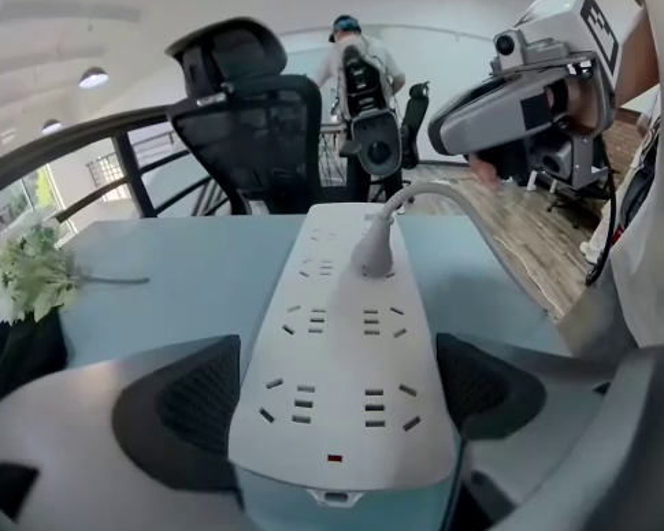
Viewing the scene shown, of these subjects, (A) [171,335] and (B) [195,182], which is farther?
(B) [195,182]

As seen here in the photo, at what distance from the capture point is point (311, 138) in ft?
1.658

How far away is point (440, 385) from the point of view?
74 millimetres

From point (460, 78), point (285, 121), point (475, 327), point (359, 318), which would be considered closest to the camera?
point (359, 318)

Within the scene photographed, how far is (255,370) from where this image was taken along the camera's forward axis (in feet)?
0.282

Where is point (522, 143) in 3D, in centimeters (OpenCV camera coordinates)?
(15.5, -9.4, 11.0)

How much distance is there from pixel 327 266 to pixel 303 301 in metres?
0.026

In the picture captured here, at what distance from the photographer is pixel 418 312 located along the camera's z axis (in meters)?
0.101

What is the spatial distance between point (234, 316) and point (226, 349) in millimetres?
84

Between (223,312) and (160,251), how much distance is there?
0.531 ft

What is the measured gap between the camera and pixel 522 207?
1.934 metres

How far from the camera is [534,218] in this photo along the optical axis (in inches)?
68.70

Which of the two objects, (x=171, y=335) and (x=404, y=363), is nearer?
(x=404, y=363)

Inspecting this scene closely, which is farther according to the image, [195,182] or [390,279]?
[195,182]

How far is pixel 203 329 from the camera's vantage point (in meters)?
0.144

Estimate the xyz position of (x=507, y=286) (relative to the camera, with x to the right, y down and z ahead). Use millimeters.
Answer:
(159, 25, 155)

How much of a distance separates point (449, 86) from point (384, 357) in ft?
12.715

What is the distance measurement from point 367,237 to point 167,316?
175mm

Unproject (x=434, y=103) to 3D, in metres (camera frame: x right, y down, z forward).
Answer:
(1.599, -2.494, 2.393)

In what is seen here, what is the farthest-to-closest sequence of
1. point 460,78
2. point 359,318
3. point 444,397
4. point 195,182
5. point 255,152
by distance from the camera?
point 460,78, point 195,182, point 255,152, point 359,318, point 444,397

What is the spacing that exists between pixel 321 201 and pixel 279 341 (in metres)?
0.709

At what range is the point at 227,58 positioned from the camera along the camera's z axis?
323 mm

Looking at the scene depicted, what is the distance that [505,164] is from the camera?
12.4cm
